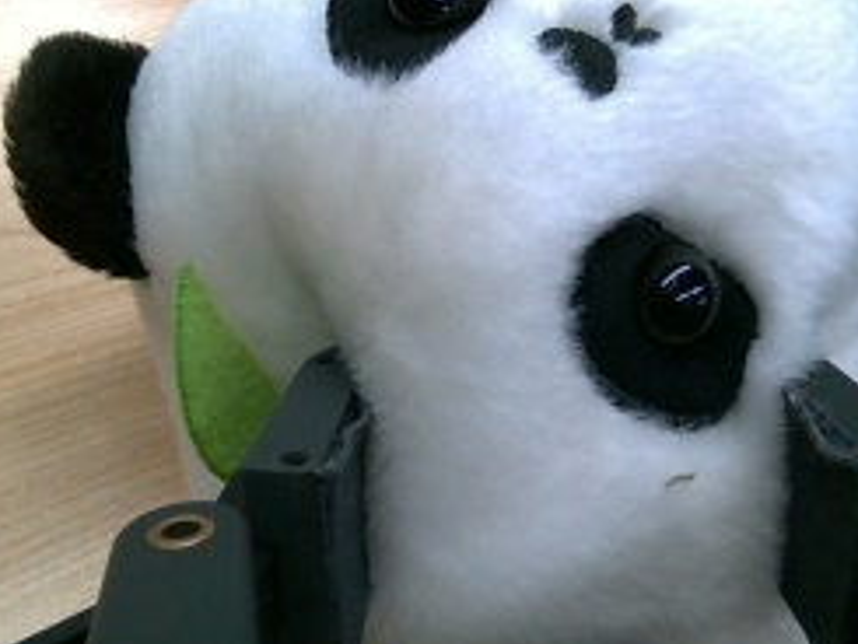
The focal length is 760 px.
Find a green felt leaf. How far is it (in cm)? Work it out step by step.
Position in the image: (229, 393)
Edges: (178, 391), (245, 346)
Span in pixels = sqrt((245 - 178)^2 + (391 - 346)^2) = 81 px
True span: about 1.2 cm
Depth = focal length * true span / span in pixels = 760 * 1.2 / 81 = 11.3 cm
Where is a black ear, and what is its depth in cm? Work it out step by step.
Position in the image: (68, 99)
Edges: (75, 36), (75, 260)
Span in pixels = 260 - 36 = 224 px
True span: about 3.4 cm
Depth = focal length * true span / span in pixels = 760 * 3.4 / 224 = 11.5 cm
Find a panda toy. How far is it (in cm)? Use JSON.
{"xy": [604, 190], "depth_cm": 8.6}
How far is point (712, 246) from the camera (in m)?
0.09
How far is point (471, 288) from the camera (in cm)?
8.7
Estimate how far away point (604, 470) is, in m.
0.09
